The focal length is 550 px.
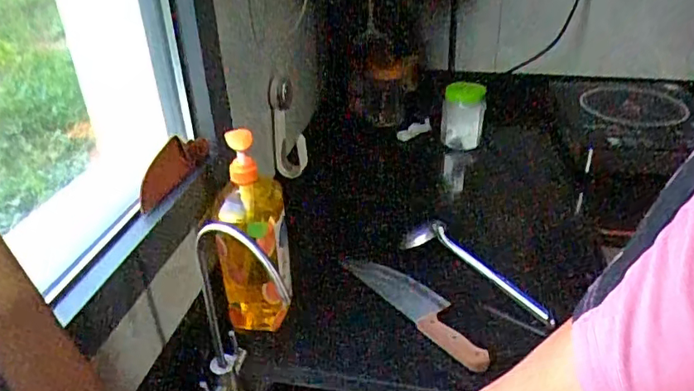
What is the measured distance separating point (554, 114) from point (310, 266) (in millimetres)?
400

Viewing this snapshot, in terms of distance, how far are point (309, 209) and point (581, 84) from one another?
37.7cm

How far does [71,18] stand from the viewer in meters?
0.72

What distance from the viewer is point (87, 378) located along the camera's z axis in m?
0.49

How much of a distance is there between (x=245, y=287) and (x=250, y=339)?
7.8 centimetres

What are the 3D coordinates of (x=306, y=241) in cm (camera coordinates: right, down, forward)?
(-5.8, 6.6, 79.6)

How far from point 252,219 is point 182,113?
0.566 feet

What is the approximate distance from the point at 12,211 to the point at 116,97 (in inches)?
73.19

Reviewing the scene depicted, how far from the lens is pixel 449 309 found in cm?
82.6

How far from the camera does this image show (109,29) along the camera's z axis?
2.276 ft

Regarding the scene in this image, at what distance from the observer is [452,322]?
817mm

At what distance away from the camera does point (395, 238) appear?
88.4 cm

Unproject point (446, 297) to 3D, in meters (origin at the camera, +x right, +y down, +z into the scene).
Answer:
(0.152, 0.156, 0.841)

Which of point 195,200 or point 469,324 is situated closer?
point 195,200

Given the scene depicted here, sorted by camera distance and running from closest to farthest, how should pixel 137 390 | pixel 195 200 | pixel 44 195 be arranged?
1. pixel 137 390
2. pixel 195 200
3. pixel 44 195

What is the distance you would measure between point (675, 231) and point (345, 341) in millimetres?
609

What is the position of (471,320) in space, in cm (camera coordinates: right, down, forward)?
(18.4, 18.4, 81.4)

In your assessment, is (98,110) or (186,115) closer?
(186,115)

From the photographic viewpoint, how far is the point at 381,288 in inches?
33.39

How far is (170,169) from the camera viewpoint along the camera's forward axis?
67.2 cm

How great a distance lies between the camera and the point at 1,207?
2.28 m

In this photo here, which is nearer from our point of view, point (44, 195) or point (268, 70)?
point (268, 70)

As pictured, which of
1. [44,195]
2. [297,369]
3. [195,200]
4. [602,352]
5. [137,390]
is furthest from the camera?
[44,195]
